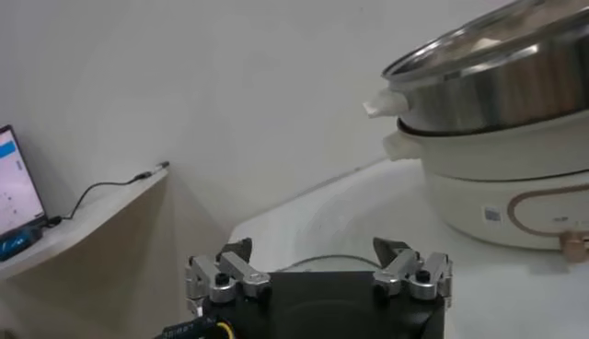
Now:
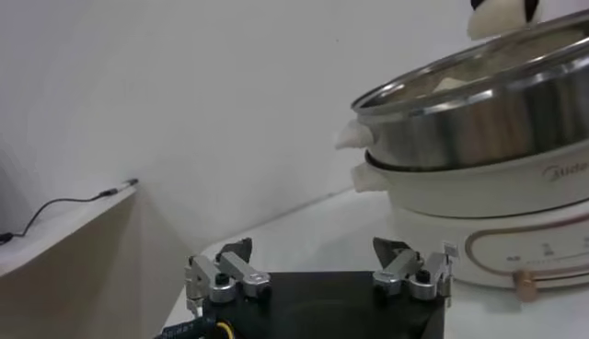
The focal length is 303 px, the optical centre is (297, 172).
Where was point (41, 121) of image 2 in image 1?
[76, 110]
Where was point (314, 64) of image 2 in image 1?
[336, 35]
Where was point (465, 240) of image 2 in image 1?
[507, 204]
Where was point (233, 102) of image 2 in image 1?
[256, 80]
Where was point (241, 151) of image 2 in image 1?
[267, 129]
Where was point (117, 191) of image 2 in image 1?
[151, 174]
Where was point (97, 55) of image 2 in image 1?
[122, 42]
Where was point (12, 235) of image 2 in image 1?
[61, 218]
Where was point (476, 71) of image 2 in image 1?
[515, 28]
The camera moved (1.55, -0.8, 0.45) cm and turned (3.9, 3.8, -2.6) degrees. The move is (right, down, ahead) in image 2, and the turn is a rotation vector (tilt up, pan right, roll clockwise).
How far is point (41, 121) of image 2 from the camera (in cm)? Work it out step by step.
Match in image 1: (76, 110)
Lens distortion: small
Corrected for the turn = (76, 110) rotated by (-3.9, -3.8, 2.6) degrees = (50, 118)
Shift in x = 50 - 41 = 9 px, too small to triangulate
Depth by eye ≈ 68.0 cm
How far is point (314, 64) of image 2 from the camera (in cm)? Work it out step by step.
Match in image 1: (336, 35)
Lens distortion: small
Corrected for the turn = (336, 35) rotated by (-3.9, -3.8, 2.6) degrees = (320, 61)
Shift in x = 320 - 314 = 6 px, too small to triangulate
Depth by eye ≈ 65.8 cm
